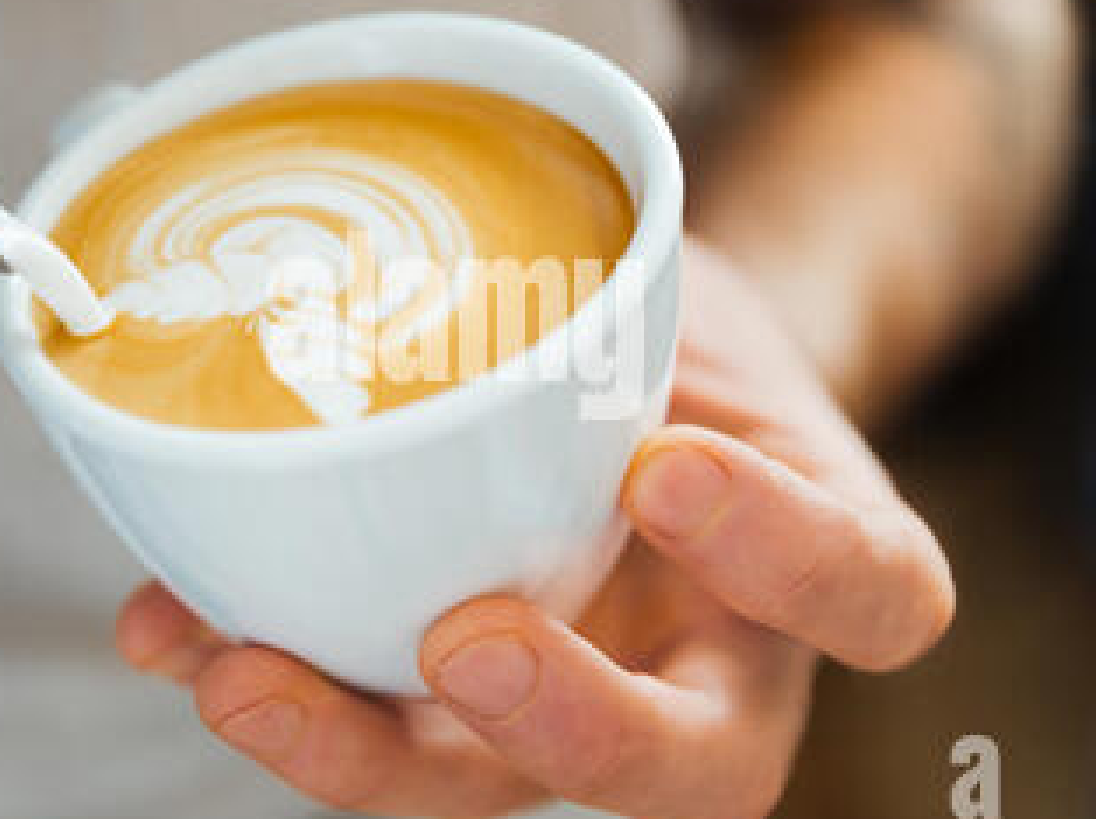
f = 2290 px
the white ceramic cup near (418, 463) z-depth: 29.3 centimeters
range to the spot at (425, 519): 30.3 centimeters
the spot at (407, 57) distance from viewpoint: 36.0 centimeters
